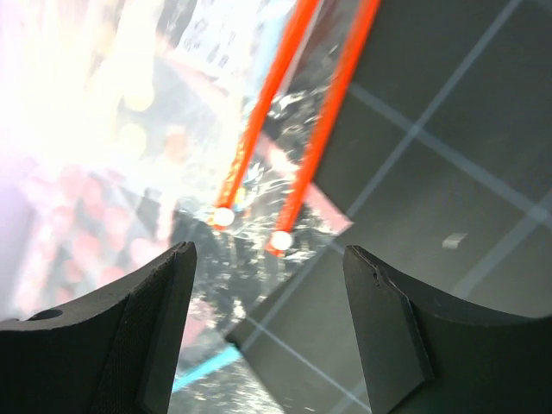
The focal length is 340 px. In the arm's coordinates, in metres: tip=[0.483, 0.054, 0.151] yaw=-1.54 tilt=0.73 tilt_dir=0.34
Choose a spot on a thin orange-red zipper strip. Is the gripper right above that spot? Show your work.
Thin orange-red zipper strip: at (354, 47)
Going straight down, the gripper lands at: (313, 201)
Gap right in the picture ~ 0.028 m
Gap up in the picture ~ 0.114 m
Picture right, in the arm's axes = (cos(yaw), sin(yaw)) = (cos(-1.54), sin(-1.54)) = (0.031, -1.000)
Picture up, in the arm's axes = (-sin(yaw), cos(yaw)) = (1.000, 0.031)
Move = gap right * picture right + gap up * picture up = 0.028 * (0.031, -1.000) + 0.114 * (1.000, 0.031) = (0.115, -0.024) m
Goal = tip + move = (0.483, 0.054) + (0.115, -0.024) = (0.598, 0.030) m
Distance to move = sqrt(0.115**2 + (-0.024)**2) = 0.117 m
Lined up (within 0.02 m)? 0.117 >= 0.02, so no
